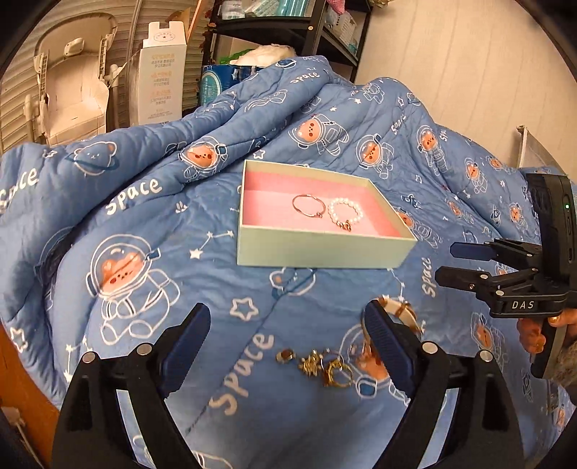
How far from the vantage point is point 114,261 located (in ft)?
0.506

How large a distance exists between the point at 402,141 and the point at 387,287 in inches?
15.24

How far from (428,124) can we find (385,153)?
7.07 inches

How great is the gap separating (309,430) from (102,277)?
0.666 feet

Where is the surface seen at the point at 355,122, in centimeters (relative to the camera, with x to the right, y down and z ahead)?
(13.1, -23.4, 37.1)

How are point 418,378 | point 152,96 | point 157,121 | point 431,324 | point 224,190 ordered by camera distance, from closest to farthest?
1. point 418,378
2. point 431,324
3. point 224,190
4. point 152,96
5. point 157,121

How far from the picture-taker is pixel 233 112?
371 mm

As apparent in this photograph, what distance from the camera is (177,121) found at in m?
0.272

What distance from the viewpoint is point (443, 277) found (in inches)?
6.20

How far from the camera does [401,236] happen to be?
25.3 cm

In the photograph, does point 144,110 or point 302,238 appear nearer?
point 302,238

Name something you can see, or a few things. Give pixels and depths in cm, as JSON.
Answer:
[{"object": "quilt", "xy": [152, 231], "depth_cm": 19.5}]

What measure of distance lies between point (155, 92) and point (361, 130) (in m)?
0.471

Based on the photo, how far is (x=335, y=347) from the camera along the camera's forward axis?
16.5 centimetres

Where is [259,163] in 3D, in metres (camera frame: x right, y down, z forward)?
(-0.040, -0.110, 0.291)

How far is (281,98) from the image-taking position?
0.337 meters

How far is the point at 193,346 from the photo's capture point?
0.274 ft

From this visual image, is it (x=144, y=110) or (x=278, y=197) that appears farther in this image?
(x=144, y=110)
